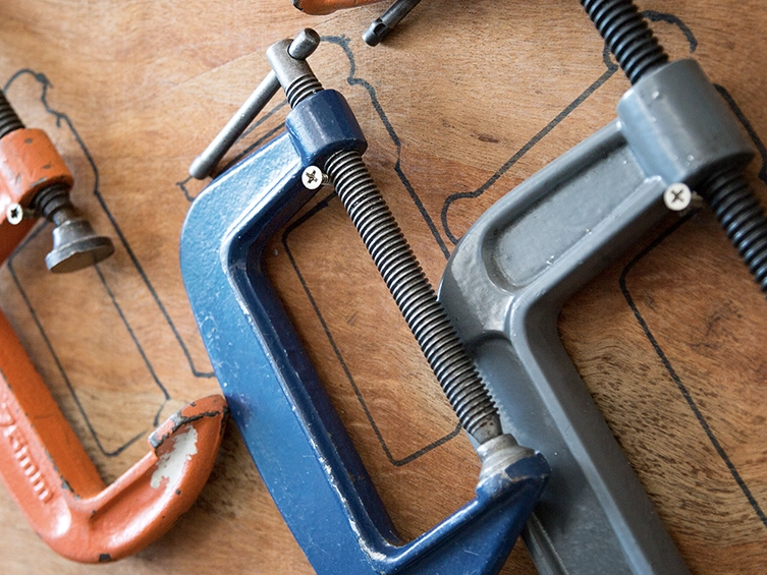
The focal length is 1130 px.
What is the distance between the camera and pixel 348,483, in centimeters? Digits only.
37.0

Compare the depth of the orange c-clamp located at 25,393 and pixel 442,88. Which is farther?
orange c-clamp located at 25,393

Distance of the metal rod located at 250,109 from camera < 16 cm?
No

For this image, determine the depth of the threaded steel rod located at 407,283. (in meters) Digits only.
0.341

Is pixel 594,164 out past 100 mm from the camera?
Yes

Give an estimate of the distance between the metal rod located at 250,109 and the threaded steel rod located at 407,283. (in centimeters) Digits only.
8.7

